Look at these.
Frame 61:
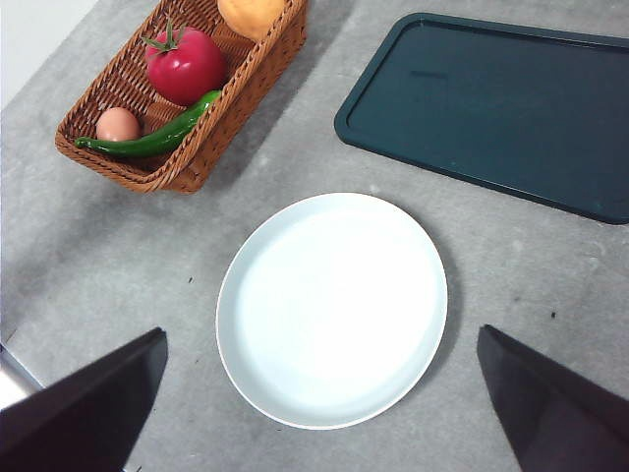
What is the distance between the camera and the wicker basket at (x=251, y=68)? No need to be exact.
About 43 cm

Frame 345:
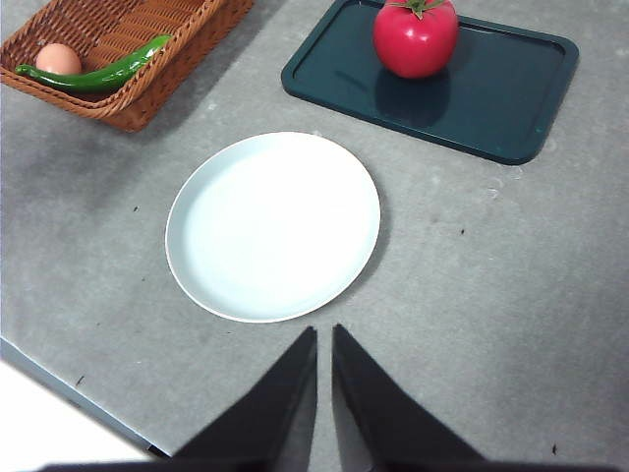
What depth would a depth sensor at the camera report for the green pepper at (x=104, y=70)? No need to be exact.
About 47 cm

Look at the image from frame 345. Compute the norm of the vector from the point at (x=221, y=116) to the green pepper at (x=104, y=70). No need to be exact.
About 13 cm

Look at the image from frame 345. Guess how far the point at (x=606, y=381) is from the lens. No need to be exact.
About 30 cm

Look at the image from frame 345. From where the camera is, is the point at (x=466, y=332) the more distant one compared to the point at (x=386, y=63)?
No

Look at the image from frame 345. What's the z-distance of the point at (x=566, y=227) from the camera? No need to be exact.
About 36 cm

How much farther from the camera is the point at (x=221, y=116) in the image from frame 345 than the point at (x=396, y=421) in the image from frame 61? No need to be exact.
16 cm

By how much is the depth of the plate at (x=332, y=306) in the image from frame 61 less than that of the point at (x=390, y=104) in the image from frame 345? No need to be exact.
9 cm

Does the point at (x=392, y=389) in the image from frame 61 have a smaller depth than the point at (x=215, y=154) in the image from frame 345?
Yes

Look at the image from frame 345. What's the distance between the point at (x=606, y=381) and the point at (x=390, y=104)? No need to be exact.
About 29 cm

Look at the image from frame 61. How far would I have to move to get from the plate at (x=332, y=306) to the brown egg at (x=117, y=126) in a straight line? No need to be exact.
About 32 cm

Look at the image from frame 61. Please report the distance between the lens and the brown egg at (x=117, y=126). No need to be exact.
About 48 cm

